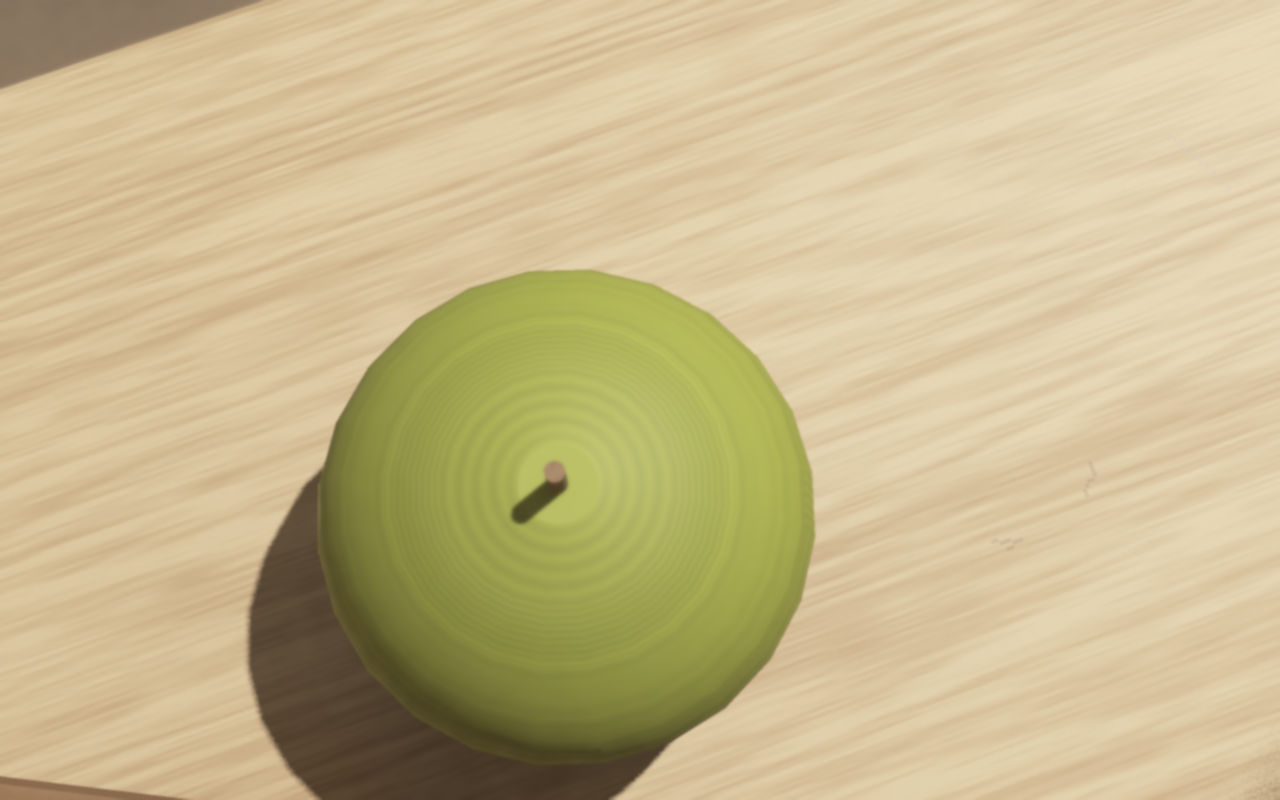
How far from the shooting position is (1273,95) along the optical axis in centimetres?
28.1

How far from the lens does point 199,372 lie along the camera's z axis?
0.272m

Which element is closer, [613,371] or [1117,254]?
[613,371]

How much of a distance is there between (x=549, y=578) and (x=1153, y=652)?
0.109 meters

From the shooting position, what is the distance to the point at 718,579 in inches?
8.29

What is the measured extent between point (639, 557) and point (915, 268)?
91 millimetres

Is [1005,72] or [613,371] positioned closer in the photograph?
[613,371]

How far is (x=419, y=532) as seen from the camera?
0.685 ft

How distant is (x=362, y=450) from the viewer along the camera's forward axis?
217 millimetres

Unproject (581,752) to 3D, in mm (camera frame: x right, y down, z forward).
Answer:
(-7, 45, 221)

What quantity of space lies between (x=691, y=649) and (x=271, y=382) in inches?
3.70

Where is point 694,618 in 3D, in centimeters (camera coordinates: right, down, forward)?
(0.7, 2.7, 21.0)

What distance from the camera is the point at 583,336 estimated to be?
21.4 centimetres

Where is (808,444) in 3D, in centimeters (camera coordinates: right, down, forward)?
(2.6, 0.7, 27.0)

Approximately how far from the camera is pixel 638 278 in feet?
0.902

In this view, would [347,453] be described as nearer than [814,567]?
Yes

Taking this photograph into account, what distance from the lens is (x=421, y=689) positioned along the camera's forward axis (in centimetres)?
21.7

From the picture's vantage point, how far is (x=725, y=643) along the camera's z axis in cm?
21.4

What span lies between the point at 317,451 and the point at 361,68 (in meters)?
0.063
